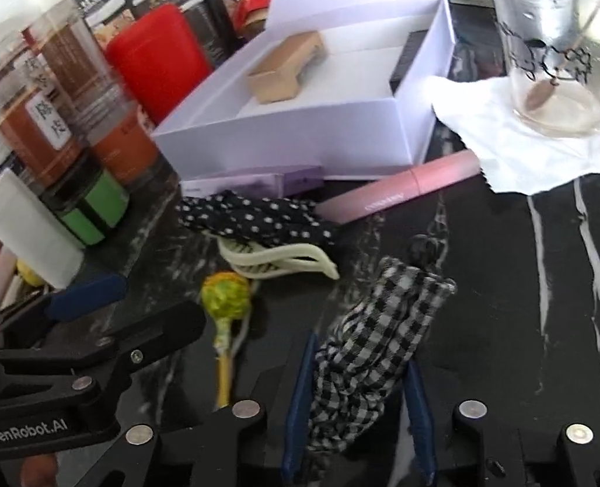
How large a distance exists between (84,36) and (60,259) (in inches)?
8.91

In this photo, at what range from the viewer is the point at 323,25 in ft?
1.186

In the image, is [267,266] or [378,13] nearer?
[267,266]

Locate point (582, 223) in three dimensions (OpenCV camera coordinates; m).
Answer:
(0.144, -0.011, 0.144)

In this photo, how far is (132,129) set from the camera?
33.7 centimetres

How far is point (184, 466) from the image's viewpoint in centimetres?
6.7

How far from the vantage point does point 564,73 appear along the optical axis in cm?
14.2

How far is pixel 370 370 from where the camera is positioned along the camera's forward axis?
122 mm

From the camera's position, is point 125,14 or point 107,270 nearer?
point 107,270

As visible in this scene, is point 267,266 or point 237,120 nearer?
point 267,266

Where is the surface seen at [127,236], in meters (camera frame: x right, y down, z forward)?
(-0.167, -0.007, 0.318)

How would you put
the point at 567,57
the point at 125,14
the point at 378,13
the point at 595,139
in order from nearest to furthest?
the point at 567,57, the point at 595,139, the point at 378,13, the point at 125,14

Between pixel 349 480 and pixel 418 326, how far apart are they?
7.2 centimetres

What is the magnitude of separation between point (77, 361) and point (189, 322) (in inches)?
2.04

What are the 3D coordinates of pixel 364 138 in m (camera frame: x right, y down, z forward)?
(0.037, -0.062, 0.203)

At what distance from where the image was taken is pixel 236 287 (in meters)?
0.188

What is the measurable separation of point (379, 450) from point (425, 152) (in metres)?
0.181

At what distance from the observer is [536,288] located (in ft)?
0.450

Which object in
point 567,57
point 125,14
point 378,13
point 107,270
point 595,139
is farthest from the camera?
point 125,14

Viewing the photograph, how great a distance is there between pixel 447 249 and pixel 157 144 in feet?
0.832

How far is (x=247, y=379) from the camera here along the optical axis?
0.568 ft

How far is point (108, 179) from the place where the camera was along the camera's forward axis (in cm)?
32.6

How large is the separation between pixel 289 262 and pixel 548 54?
185mm
